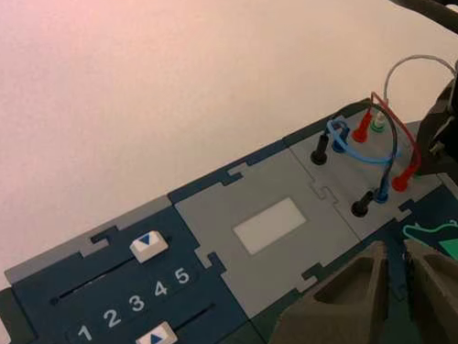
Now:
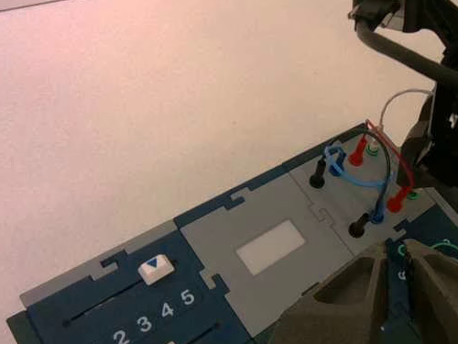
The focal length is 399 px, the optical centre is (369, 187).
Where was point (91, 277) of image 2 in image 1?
[80, 253]
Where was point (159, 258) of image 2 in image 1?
[152, 234]
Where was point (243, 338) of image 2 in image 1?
[240, 320]
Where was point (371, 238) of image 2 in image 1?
[374, 217]
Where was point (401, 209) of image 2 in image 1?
[407, 188]
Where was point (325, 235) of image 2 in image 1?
[327, 214]
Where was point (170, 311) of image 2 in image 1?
[164, 290]
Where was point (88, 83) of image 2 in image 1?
[79, 51]
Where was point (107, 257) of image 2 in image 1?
[98, 233]
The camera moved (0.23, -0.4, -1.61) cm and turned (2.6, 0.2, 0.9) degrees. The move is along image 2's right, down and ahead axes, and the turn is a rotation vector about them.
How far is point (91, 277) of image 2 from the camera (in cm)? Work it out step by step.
Same point in image 1: (80, 253)
Lens distortion: small
Corrected for the turn = (80, 253) rotated by (-2.6, -0.2, -0.9) degrees = (77, 277)
Disparity in x = 77 - 91 = -14 px
Pixels from centre = 77 - 369 = -292 px
Depth = (focal length * move right - pixels from centre * move ahead) / disparity = (399 * 0.23 - (-292) * (-1.61)) / (-14) = (91.77 - 470.12) / (-14) = -378.35 / (-14) = 27.0 cm
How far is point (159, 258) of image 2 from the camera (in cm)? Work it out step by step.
Same point in image 1: (152, 234)
Lens distortion: small
Corrected for the turn = (152, 234) rotated by (-2.6, -0.2, -0.9) degrees = (150, 256)
Disparity in x = 150 - 159 = -9 px, too small to triangulate
Depth ~ 27.5 cm
